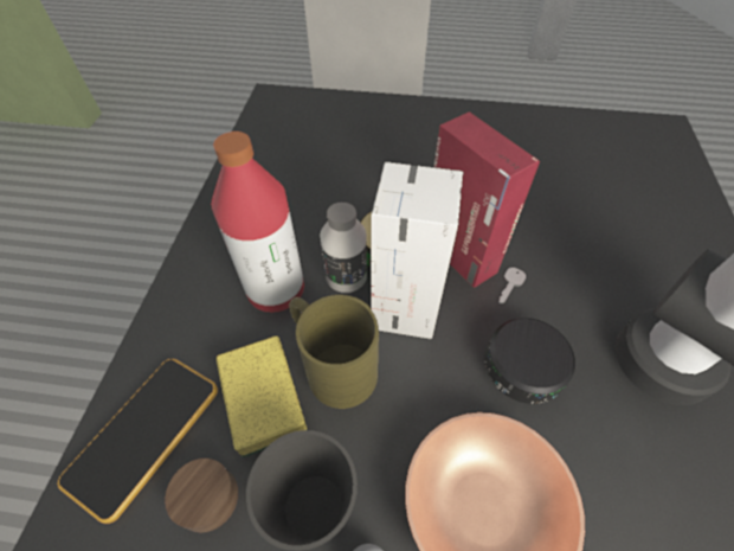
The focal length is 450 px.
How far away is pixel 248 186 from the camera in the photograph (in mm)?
388

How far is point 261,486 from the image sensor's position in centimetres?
34.5

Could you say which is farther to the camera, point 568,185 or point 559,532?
point 568,185

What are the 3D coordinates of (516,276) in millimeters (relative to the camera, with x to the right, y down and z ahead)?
(183, 1, 544)

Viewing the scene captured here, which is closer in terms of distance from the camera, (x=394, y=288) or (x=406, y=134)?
(x=394, y=288)

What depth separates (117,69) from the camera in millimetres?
2246

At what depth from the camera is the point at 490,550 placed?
37.5 centimetres

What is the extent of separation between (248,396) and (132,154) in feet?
5.80

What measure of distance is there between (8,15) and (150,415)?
188.1cm

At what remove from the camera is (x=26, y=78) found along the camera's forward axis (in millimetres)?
1790

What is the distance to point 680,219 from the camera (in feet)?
1.98

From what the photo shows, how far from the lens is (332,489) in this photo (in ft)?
1.32

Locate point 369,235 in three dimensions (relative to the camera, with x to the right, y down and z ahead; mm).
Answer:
(4, -49, 544)

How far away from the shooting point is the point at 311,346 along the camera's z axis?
45.4 centimetres

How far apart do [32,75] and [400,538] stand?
2.19 meters

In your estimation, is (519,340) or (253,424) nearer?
(253,424)

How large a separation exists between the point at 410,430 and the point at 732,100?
2507 mm
